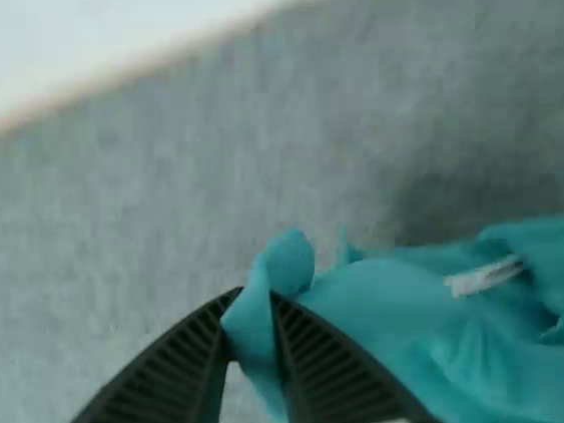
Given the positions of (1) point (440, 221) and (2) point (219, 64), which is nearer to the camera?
(1) point (440, 221)

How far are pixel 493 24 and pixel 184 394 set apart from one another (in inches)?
11.77

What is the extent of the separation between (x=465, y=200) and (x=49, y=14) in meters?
0.355

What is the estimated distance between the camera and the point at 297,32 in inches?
13.68

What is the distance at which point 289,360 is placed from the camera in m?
0.101

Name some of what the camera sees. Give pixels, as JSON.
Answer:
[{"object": "crumpled teal cotton shirt", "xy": [414, 322]}]

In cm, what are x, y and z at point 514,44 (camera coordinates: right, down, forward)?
(14.4, -10.3, 28.4)

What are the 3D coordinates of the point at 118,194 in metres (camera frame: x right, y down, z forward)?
(-0.132, -0.013, 0.367)

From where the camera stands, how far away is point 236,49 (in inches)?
14.33

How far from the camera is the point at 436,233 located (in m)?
0.267

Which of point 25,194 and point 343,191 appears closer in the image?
point 343,191

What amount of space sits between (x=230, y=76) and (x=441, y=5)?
15.9cm

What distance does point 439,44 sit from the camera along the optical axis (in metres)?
0.303

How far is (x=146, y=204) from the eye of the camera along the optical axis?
35.3 cm

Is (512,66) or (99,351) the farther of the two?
(99,351)

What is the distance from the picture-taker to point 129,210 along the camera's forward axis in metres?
0.358

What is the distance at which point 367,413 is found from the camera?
0.268 ft

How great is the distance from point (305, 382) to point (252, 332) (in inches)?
1.05
